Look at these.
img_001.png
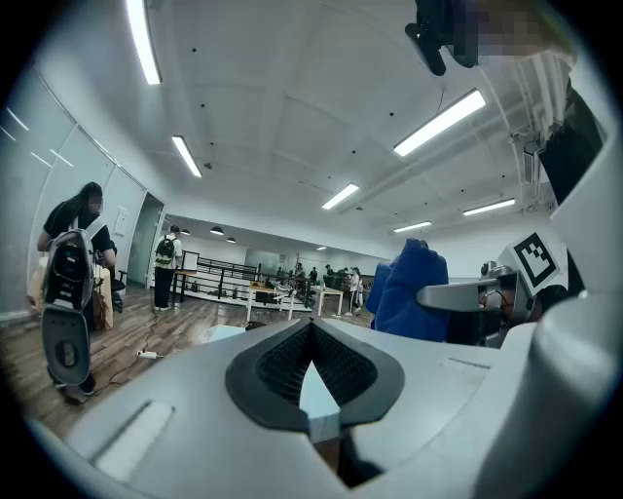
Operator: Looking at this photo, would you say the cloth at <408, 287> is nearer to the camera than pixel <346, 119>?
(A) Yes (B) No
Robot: A
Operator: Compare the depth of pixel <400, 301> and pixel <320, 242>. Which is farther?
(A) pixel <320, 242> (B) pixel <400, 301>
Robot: A
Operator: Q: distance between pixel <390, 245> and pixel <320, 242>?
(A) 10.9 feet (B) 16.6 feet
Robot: A
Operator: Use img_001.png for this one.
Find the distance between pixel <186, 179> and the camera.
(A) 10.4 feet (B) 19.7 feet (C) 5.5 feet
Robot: A
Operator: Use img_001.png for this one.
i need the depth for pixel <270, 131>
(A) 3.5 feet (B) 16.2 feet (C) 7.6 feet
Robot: C
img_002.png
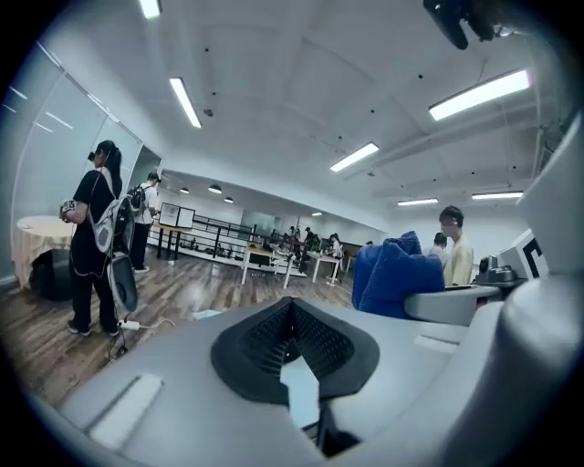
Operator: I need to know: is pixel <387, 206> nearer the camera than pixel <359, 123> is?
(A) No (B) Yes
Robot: A
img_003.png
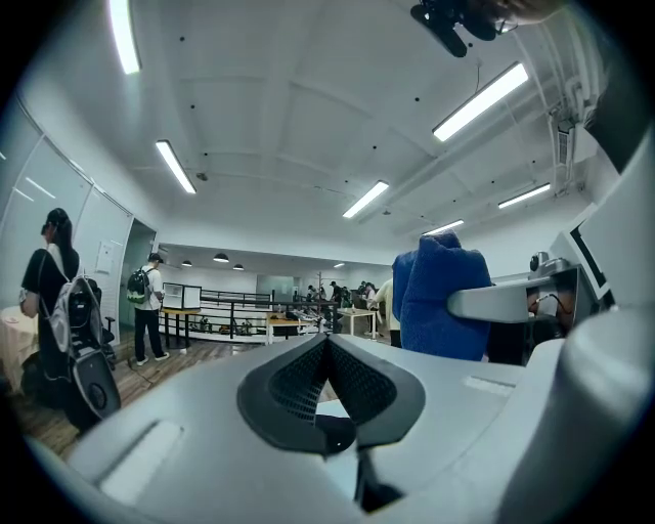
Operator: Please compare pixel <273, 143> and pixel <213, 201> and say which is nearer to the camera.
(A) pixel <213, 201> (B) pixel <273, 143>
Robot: B
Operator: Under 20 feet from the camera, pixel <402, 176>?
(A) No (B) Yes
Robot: B
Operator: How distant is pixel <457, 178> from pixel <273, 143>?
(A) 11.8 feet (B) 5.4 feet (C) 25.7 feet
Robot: A
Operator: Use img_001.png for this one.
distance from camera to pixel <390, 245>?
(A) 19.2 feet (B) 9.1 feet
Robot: A
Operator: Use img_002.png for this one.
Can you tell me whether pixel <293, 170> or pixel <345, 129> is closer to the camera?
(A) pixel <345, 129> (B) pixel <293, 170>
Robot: A
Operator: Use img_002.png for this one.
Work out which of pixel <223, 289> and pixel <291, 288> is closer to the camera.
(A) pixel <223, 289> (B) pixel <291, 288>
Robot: A
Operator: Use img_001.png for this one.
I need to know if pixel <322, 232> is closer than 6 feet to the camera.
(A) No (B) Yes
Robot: A
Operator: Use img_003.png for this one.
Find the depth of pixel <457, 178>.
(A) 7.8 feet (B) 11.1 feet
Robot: A
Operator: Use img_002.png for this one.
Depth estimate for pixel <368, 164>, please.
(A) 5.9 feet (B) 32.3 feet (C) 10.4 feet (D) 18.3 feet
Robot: C
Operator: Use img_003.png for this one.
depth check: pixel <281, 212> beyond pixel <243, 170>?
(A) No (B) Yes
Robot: B
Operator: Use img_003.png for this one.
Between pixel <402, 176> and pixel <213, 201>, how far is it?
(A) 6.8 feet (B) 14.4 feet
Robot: B
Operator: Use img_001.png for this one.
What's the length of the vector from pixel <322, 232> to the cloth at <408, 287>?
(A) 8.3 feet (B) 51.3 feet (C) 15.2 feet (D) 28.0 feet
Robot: C
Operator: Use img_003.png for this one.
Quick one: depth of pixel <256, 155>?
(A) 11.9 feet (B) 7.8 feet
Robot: B
